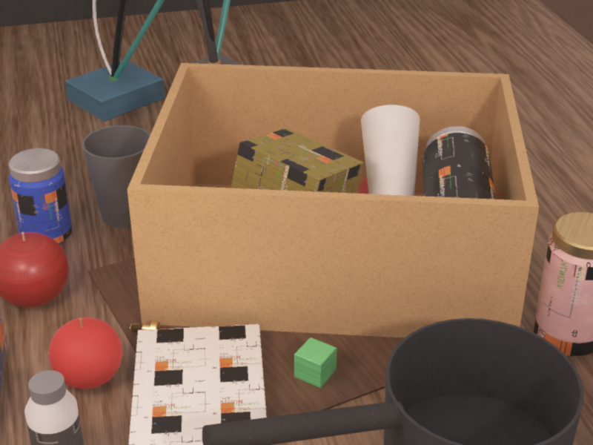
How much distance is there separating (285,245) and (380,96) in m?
0.305

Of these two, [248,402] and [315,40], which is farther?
[315,40]

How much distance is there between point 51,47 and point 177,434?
0.977m

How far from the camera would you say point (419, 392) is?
0.966 metres

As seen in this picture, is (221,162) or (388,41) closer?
(221,162)

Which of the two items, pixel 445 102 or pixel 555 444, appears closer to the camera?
pixel 555 444

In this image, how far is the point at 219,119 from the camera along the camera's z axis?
1.262 meters

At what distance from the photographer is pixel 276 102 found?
124.2 cm

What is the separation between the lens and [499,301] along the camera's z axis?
1.023 m

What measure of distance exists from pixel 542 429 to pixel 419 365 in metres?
0.130

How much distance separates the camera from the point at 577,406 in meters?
0.863

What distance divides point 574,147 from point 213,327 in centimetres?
64.1

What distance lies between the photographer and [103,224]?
124.6 cm

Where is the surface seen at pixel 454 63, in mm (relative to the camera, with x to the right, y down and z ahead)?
(260, -262, 1648)

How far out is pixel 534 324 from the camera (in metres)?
1.082

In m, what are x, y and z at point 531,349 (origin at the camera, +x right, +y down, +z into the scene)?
(0.218, 0.118, 0.927)

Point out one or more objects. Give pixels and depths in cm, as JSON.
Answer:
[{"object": "jar", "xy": [40, 193], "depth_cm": 115.6}, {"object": "block", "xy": [315, 362], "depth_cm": 98.0}, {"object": "cup", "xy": [113, 169], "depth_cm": 118.1}, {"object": "bottle", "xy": [52, 411], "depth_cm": 85.9}]

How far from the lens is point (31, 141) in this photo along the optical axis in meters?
1.425
